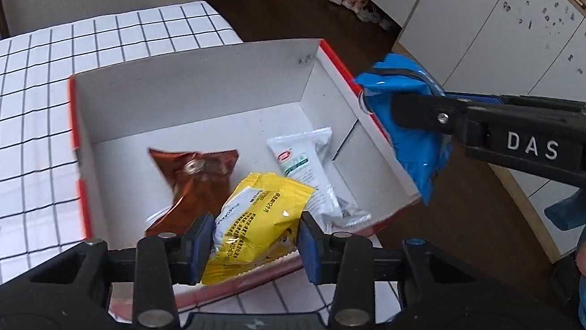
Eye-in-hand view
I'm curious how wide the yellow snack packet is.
Around 3.4 cm.

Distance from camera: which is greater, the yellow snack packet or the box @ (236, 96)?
The box.

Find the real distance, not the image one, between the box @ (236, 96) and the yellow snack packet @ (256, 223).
Around 26.7 cm.

